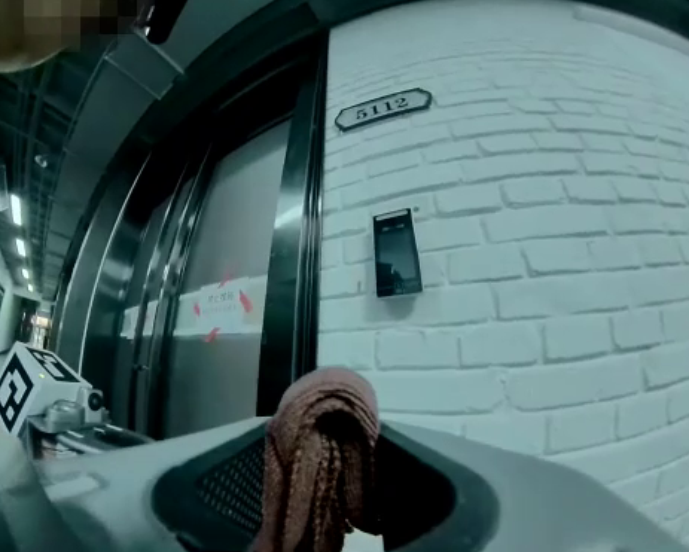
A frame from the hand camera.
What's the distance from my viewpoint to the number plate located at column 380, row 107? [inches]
The camera is 22.2 in from the number plate located at column 380, row 107.

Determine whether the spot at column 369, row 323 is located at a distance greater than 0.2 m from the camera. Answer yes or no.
yes

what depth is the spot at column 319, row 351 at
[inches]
14.9 in from the camera.

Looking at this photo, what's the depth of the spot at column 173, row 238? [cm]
I'd say 100.2 cm.

